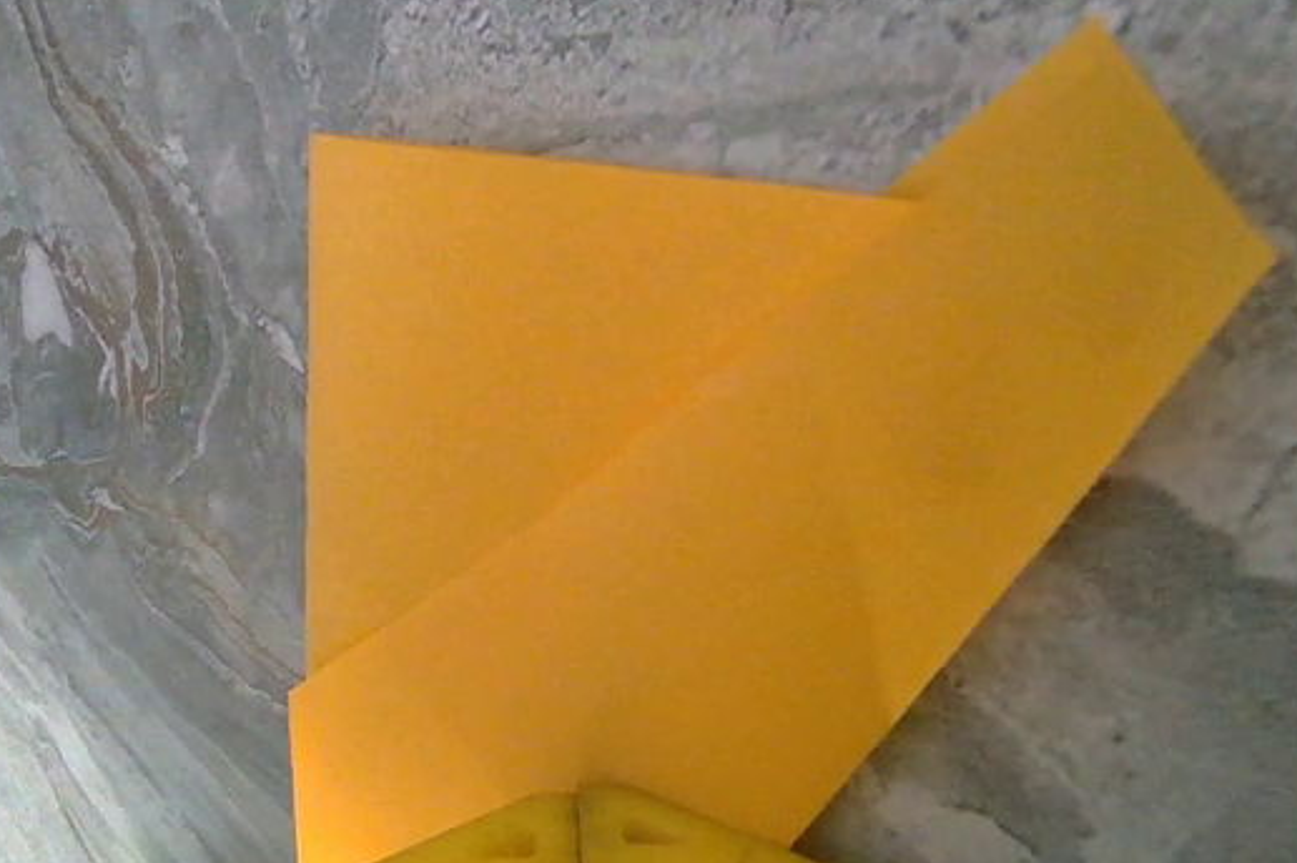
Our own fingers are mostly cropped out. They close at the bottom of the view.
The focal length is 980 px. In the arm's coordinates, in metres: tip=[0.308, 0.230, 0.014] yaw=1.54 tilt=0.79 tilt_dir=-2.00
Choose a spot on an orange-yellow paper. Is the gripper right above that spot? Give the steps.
Orange-yellow paper: at (683, 460)
Going straight down, the gripper lands at: (601, 828)
Error right in the picture: about 0.013 m
Error up in the picture: about 0.038 m
Picture right, in the arm's axes = (cos(yaw), sin(yaw)) = (cos(1.54), sin(1.54)) = (0.031, 1.000)
Picture up, in the arm's axes = (-sin(yaw), cos(yaw)) = (-1.000, 0.031)
Move = error right * picture right + error up * picture up = 0.013 * (0.031, 1.000) + 0.038 * (-1.000, 0.031) = (-0.038, 0.014) m
Target = tip + move = (0.308, 0.230) + (-0.038, 0.014) = (0.270, 0.244) m
Length of the move = sqrt((-0.038)^2 + 0.014^2) = 0.040 m
Lined up (within 0.02 m)? 0.040 >= 0.02, so no
